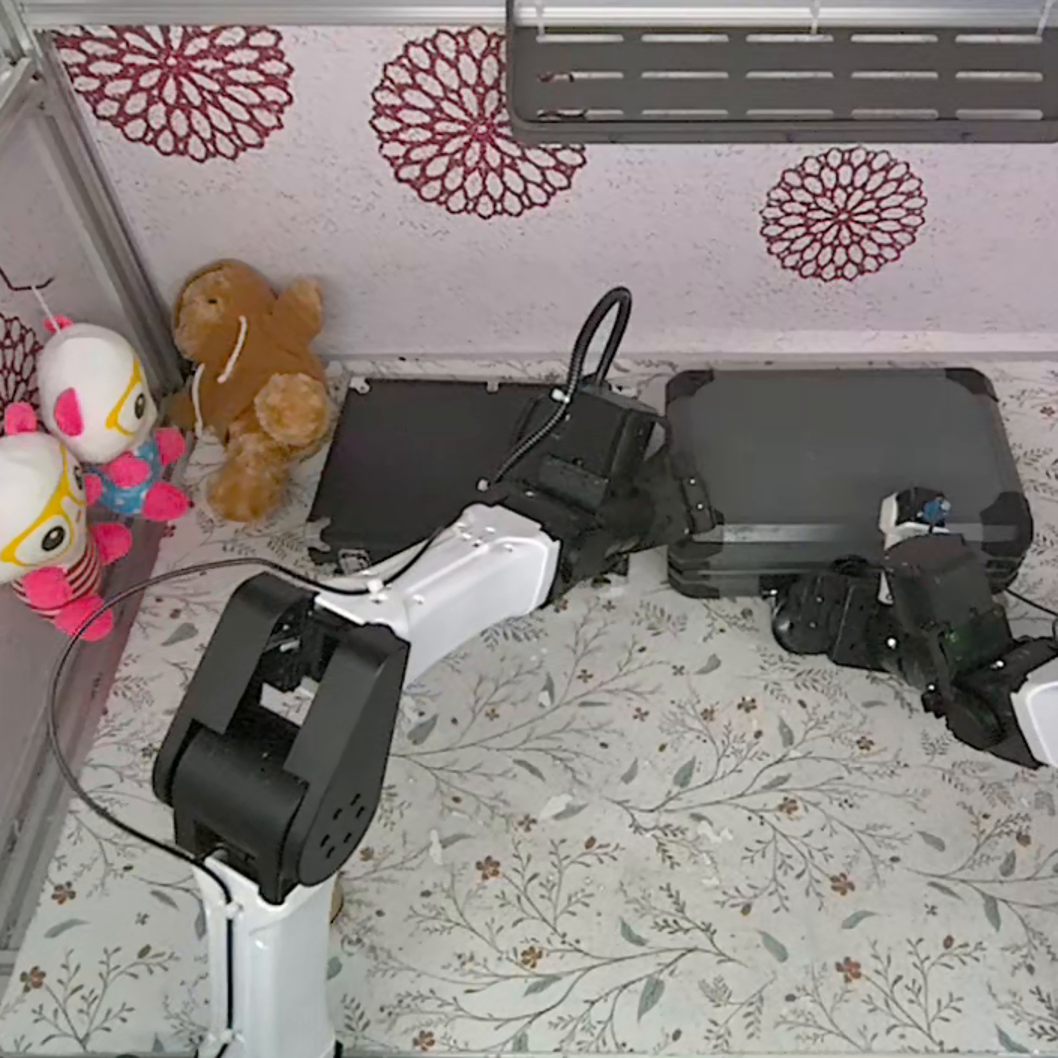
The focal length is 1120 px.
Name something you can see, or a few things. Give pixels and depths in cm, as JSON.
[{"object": "grey poker case", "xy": [800, 468], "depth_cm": 100.8}, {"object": "brown teddy bear", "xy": [257, 398], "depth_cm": 100.6}]
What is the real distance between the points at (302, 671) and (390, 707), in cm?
6.6
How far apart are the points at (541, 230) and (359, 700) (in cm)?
72.7
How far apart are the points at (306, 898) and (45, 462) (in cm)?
50.5
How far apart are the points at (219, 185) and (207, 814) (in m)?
0.76
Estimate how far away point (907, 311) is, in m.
1.25
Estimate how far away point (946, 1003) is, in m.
0.82
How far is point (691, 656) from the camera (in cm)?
100.7
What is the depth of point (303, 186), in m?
1.11
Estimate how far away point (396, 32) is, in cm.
98.7
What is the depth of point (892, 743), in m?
0.95
